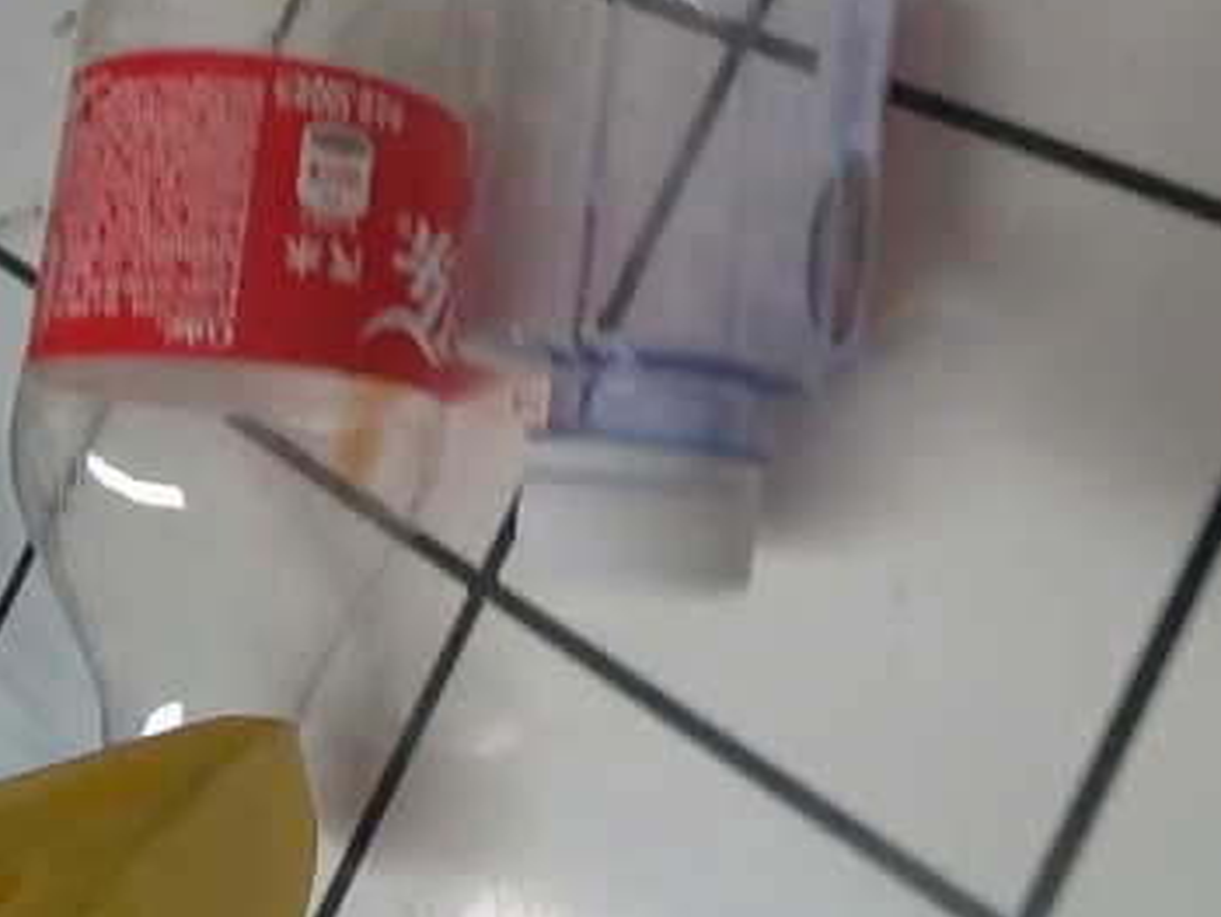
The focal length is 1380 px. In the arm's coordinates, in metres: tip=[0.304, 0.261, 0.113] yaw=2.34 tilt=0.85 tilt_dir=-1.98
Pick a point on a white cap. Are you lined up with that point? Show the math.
White cap: pixel (640, 521)
Where the gripper would land if it went straight down: (1108, 740)
Error right in the picture: about -0.047 m
Error up in the picture: about 0.028 m
Picture right, in the arm's axes = (cos(yaw), sin(yaw)) = (cos(2.34), sin(2.34)) = (-0.696, 0.718)
Picture up, in the arm's axes = (-sin(yaw), cos(yaw)) = (-0.718, -0.696)
Move = error right * picture right + error up * picture up = -0.047 * (-0.696, 0.718) + 0.028 * (-0.718, -0.696) = (0.013, -0.053) m
New position = tip + move = (0.304, 0.261) + (0.013, -0.053) = (0.317, 0.208) m
Distance to move = sqrt(0.013^2 + (-0.053)^2) = 0.055 m
Lined up (within 0.02 m)? 0.055 >= 0.02, so no
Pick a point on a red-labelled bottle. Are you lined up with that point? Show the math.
Red-labelled bottle: pixel (270, 193)
Where the gripper would land if it went straight down: (1108, 740)
Error right in the picture: about -0.098 m
Error up in the picture: about 0.074 m
Picture right, in the arm's axes = (cos(yaw), sin(yaw)) = (cos(2.34), sin(2.34)) = (-0.696, 0.718)
Picture up, in the arm's axes = (-sin(yaw), cos(yaw)) = (-0.718, -0.696)
Move = error right * picture right + error up * picture up = -0.098 * (-0.696, 0.718) + 0.074 * (-0.718, -0.696) = (0.015, -0.122) m
New position = tip + move = (0.304, 0.261) + (0.015, -0.122) = (0.319, 0.139) m
Distance to move = sqrt(0.015^2 + (-0.122)^2) = 0.123 m
Lined up (within 0.02 m)? 0.123 >= 0.02, so no
